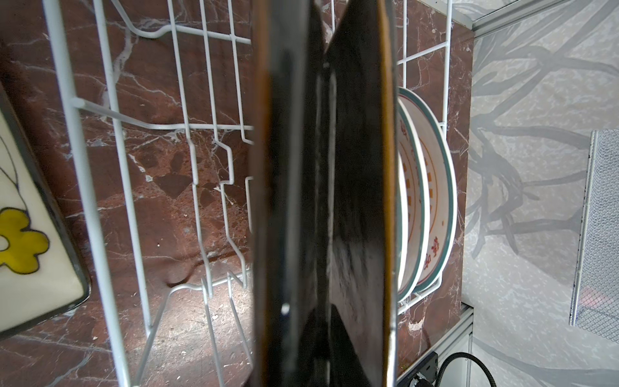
1. Does pixel <156, 317> appear deeper in the image than pixel <406, 371>? Answer yes or no.
No.
2. Does pixel <165, 316> appear deeper in the image than pixel <134, 44>? Answer yes or no.
Yes.
3. Does pixel <554, 169> appear deeper in the image than pixel <177, 234>? Answer yes or no.
Yes.
